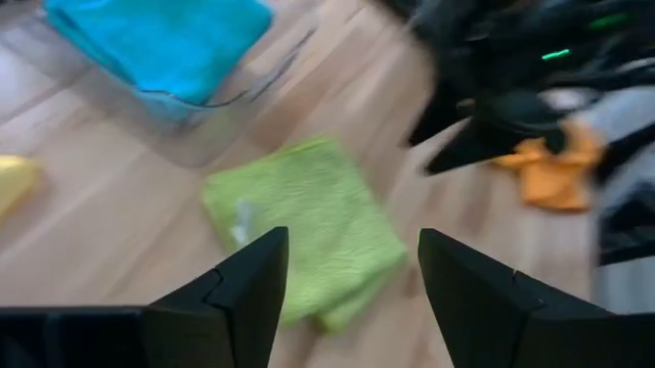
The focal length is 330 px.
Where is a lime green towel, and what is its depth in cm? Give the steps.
Pixel: (301, 188)
Edges: (262, 159), (357, 313)
Size in pixels = sqrt((357 - 262)^2 + (313 - 159)^2) = 181 px
True size ≈ 18.0 cm
Distance from the camera = focal length * true size / size in pixels = 330 * 18.0 / 181 = 32.8 cm
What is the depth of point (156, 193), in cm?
28.7
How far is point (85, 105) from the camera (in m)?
0.295
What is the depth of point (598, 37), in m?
0.257
